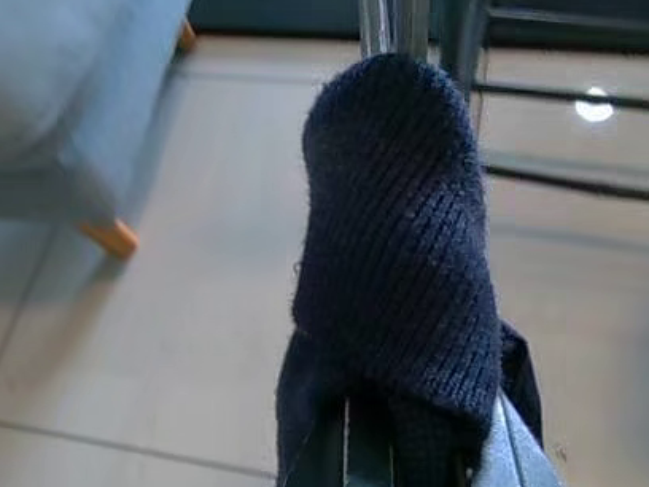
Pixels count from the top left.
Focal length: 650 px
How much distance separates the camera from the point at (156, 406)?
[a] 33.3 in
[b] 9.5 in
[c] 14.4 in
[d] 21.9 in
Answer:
a
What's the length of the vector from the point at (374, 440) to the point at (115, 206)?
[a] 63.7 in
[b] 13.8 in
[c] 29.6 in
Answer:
c
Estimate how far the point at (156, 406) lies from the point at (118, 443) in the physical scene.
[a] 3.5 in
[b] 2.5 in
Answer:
b
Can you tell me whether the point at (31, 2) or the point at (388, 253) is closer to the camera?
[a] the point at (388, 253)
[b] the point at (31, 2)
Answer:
a
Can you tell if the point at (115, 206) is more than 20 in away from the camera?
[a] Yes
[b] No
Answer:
a
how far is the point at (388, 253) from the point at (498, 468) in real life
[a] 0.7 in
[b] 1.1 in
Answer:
b
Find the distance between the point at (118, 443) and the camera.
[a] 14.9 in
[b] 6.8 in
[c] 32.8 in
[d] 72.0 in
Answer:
c
